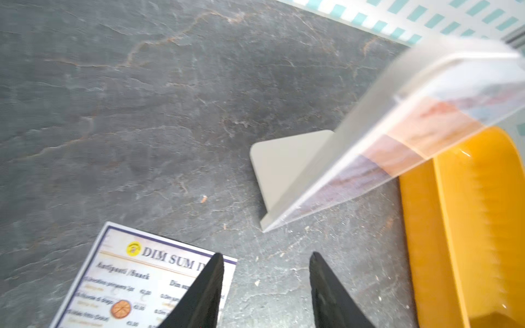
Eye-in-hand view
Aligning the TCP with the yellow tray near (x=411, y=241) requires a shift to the right.
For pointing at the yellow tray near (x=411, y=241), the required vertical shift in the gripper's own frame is down.
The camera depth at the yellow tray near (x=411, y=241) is 284 mm.
